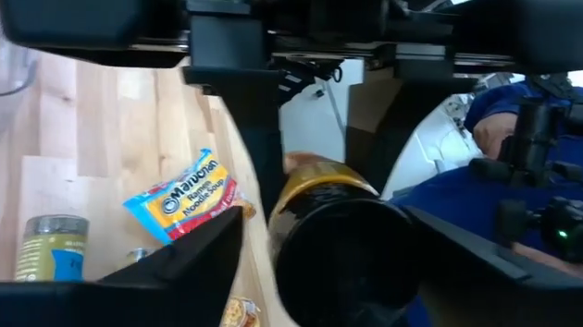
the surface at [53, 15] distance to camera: 0.076 m
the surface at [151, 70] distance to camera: 0.435 m
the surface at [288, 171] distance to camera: 0.117 m
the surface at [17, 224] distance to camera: 0.269 m
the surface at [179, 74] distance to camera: 0.468 m
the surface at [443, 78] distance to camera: 0.102 m
